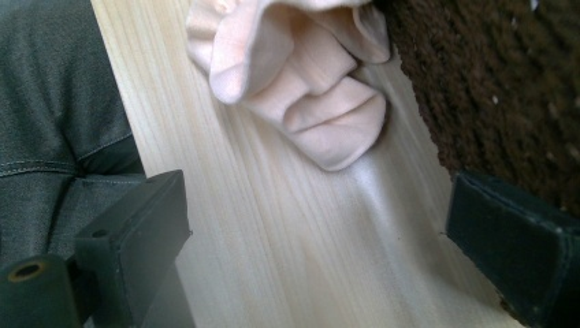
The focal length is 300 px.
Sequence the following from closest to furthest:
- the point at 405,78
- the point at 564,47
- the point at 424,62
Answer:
the point at 564,47
the point at 424,62
the point at 405,78

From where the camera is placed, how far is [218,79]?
14.5cm

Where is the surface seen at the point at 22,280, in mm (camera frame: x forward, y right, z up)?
(52, -47, -21)

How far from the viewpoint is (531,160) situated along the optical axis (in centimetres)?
8.5

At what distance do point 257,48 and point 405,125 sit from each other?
9.0 centimetres

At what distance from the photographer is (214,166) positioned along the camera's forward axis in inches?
6.55

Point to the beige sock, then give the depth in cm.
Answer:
[308,88], 14.4 cm

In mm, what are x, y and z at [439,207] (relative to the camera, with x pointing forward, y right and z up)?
(155, 78, -23)

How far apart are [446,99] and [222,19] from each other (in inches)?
4.69

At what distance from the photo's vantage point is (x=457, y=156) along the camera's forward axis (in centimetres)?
13.6

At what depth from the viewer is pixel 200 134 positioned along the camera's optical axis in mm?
169

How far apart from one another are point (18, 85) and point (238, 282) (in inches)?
10.61

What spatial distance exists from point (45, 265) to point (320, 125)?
120 mm

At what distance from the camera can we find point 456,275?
0.492 feet

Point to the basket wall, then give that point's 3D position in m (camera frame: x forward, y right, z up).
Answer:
[493, 82], at (0.099, 0.069, 0.027)

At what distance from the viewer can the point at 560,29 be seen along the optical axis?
0.07 meters

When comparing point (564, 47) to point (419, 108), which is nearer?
point (564, 47)

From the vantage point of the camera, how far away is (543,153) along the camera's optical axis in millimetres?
88

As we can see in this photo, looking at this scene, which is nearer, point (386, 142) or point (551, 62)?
point (551, 62)
